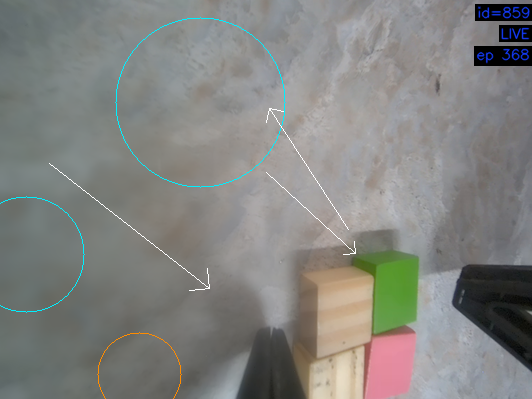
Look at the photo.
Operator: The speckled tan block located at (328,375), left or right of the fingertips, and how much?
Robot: Best guess: 0.027m to the right.
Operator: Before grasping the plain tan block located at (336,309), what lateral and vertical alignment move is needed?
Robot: Adjust 0.030m to the right and 0.005m up.
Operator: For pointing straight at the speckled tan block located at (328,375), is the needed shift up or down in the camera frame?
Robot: Nudge it down.
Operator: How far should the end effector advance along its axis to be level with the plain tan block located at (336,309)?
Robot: The plain tan block located at (336,309): 0.010m.
